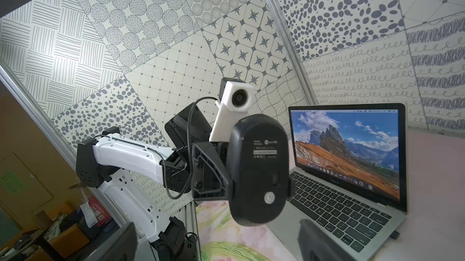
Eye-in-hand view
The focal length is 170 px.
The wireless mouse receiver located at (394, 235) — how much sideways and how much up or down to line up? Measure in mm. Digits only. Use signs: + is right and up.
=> (+328, -215)
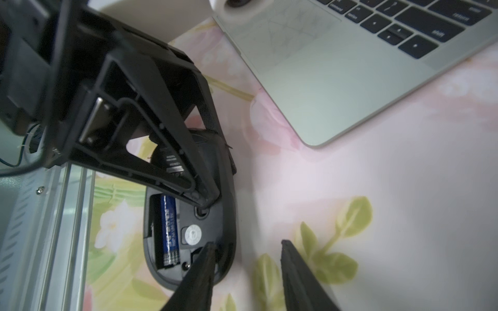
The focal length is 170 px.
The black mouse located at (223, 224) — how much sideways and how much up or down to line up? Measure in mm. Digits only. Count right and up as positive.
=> (-14, +7)
